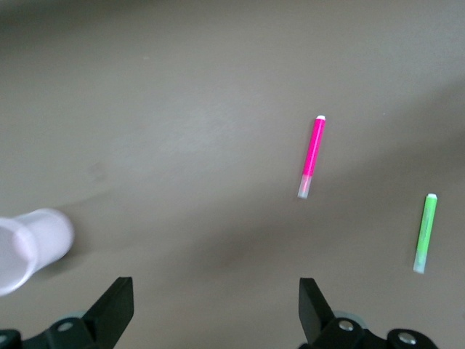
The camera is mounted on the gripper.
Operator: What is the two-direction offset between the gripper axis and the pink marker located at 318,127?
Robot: 141 millimeters to the right; 116 millimeters up
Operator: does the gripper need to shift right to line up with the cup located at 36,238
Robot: No
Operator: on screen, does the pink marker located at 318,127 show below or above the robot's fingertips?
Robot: Above
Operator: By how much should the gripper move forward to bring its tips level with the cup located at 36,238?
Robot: 179 millimeters
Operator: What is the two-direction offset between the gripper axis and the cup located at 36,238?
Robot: 235 millimeters to the left; 28 millimeters down
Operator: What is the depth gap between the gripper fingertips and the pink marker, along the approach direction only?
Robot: 287 millimeters
